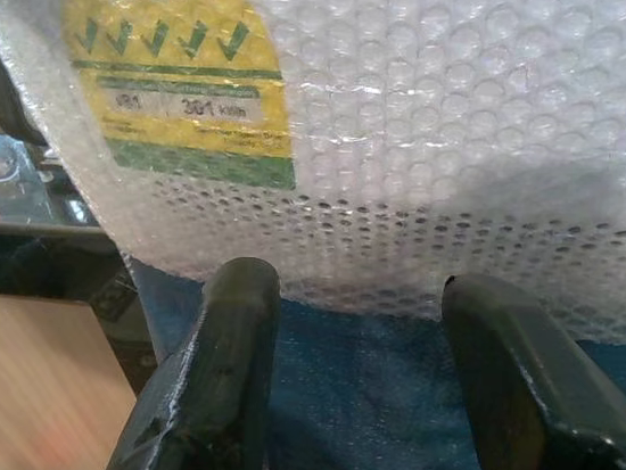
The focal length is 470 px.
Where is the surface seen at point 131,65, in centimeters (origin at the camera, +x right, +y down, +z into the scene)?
(-5.9, -5.5, 15.2)

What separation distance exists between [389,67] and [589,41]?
0.050m

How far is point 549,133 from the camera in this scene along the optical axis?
134mm

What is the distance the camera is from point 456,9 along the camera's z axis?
117 millimetres

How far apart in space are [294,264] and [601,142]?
0.120 meters

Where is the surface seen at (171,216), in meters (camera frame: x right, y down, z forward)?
(-0.062, -0.008, 0.204)

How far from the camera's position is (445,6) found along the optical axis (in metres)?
0.117

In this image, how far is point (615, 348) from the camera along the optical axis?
0.192 m

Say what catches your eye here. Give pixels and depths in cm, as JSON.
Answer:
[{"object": "yellow energy label", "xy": [174, 68], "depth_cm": 14.7}]

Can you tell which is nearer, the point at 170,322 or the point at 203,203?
the point at 203,203

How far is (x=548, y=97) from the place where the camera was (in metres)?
0.126

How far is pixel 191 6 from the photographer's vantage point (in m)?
0.132

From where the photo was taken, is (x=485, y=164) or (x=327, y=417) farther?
(x=327, y=417)

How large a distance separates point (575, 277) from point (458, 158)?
0.073 m

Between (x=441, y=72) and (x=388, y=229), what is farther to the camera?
(x=388, y=229)

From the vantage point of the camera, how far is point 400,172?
0.516 ft

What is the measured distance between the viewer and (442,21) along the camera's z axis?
0.120 meters

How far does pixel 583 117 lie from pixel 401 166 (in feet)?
0.178
